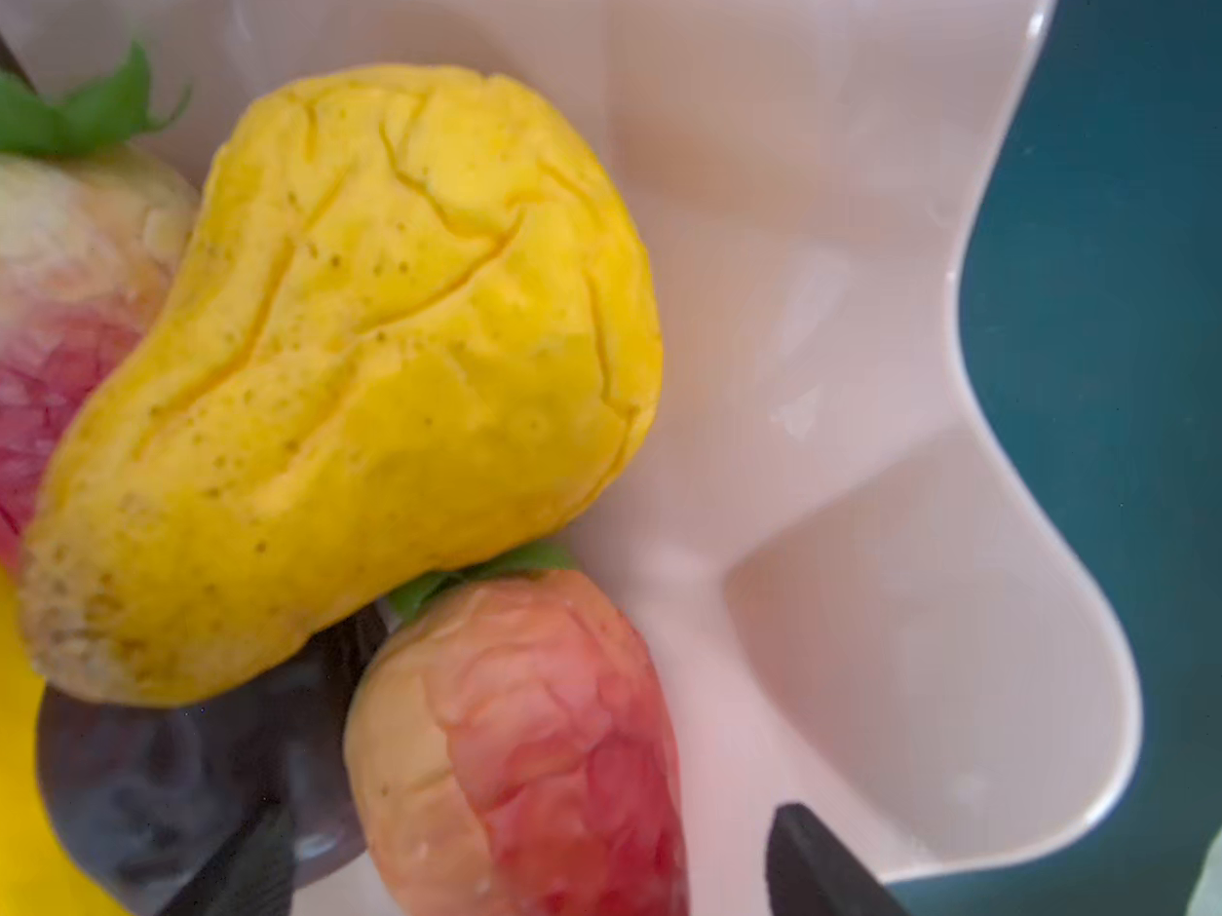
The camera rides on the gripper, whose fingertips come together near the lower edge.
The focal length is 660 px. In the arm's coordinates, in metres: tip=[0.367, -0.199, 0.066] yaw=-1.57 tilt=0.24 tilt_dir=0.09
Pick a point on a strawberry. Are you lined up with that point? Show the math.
Strawberry: pixel (514, 725)
Where the gripper would land: (524, 863)
Error right in the image ≈ -0.001 m
Error up in the image ≈ 0.025 m
Image right, in the arm's axes = (cos(yaw), sin(yaw)) = (cos(-1.57), sin(-1.57)) = (0.001, -1.000)
Image up, in the arm's axes = (-sin(yaw), cos(yaw)) = (1.000, 0.001)
Move = error right × image right + error up × image up = -0.001 × (0.001, -1.000) + 0.025 × (1.000, 0.001) = (0.025, 0.001) m
Goal = tip + move = (0.367, -0.199) + (0.025, 0.001) = (0.392, -0.198) m
Distance to move = √(0.025² + 0.001²) = 0.025 m
Lined up (within 0.02 m)? 0.025 ≥ 0.02, so no
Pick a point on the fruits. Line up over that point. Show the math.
Fruits: pixel (350, 371)
Where the gripper would land: (524, 863)
Error right in the image ≈ -0.018 m
Error up in the image ≈ 0.066 m
Image right, in the arm's axes = (cos(yaw), sin(yaw)) = (cos(-1.57), sin(-1.57)) = (0.001, -1.000)
Image up, in the arm's axes = (-sin(yaw), cos(yaw)) = (1.000, 0.001)
Move = error right × image right + error up × image up = -0.018 × (0.001, -1.000) + 0.066 × (1.000, 0.001) = (0.066, 0.018) m
Goal = tip + move = (0.367, -0.199) + (0.066, 0.018) = (0.433, -0.181) m
Distance to move = √(0.066² + 0.018²) = 0.068 m
Already lined up (within 0.02 m)? 0.068 ≥ 0.02, so no
